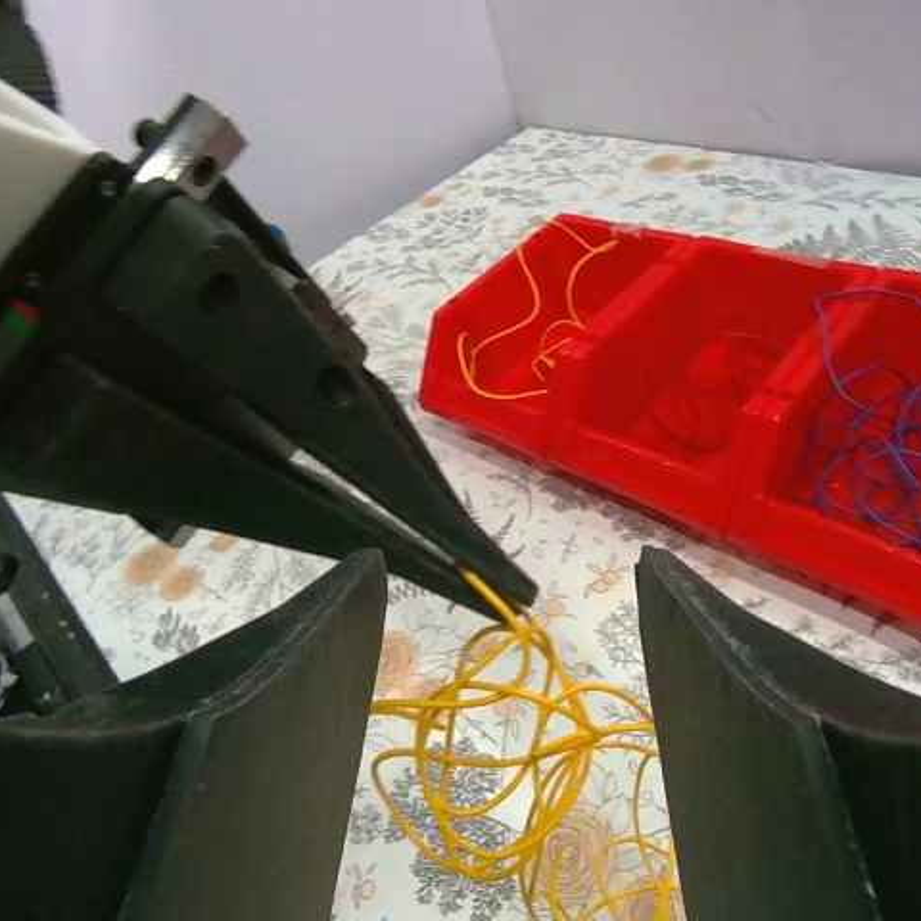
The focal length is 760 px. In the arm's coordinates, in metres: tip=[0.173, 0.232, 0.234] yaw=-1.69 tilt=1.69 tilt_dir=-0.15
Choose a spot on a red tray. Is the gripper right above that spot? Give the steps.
Red tray: pixel (680, 398)
Going straight down, the gripper lands at: (655, 918)
Offset right in the picture ≈ 0.055 m
Offset up in the picture ≈ 0.303 m
Picture right, in the arm's axes = (cos(yaw), sin(yaw)) = (cos(-1.69), sin(-1.69)) = (-0.119, -0.993)
Picture up, in the arm's axes = (-sin(yaw), cos(yaw)) = (0.993, -0.119)
Move = offset right * picture right + offset up * picture up = 0.055 * (-0.119, -0.993) + 0.303 * (0.993, -0.119) = (0.294, -0.091) m
New position = tip + move = (0.173, 0.232) + (0.294, -0.091) = (0.467, 0.141) m
Distance to move = sqrt(0.294^2 + (-0.091)^2) = 0.308 m
Lined up (within 0.02 m)? 0.308 >= 0.02, so no
